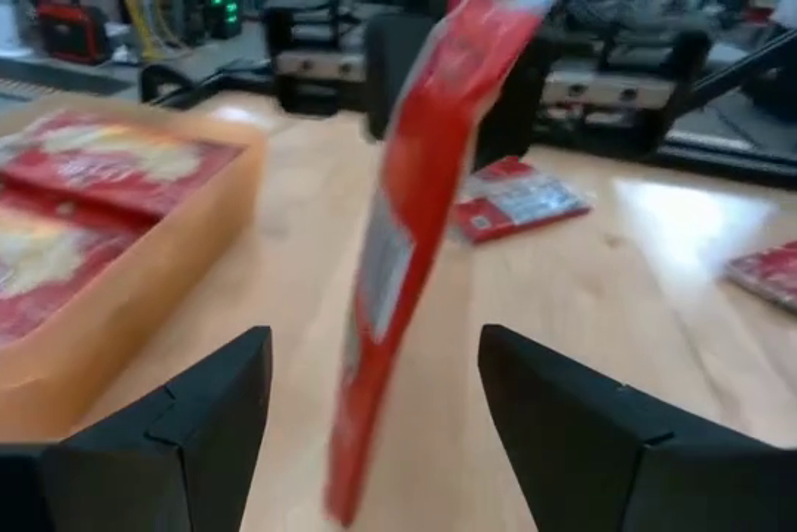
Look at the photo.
To get the basket near column 135, row 314 over to the bag near column 406, row 222, would it have to go right or left in the image?
Options: right | left
right
The basket near column 135, row 314 remains still. In the picture, must the bag near column 406, row 222 travel down or up to get to it?
Options: up | down
down
Toward the bag near column 406, row 222: does the basket near column 135, row 314 go closer to the camera or farther from the camera?
Options: farther | closer
closer
